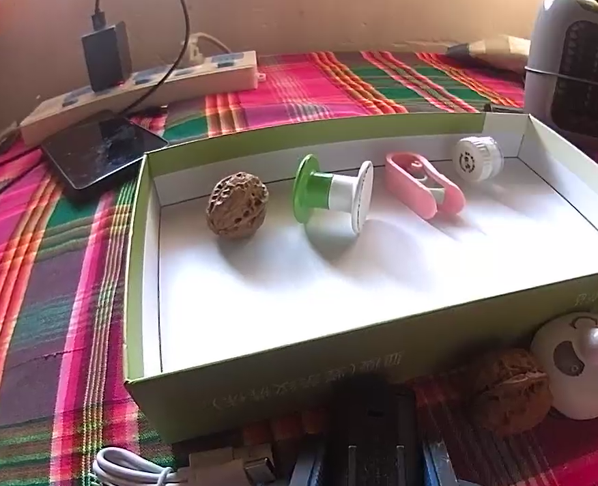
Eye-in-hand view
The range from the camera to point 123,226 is 9 inches.
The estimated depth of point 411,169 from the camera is 9 inches.
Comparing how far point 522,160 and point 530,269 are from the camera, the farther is point 522,160.
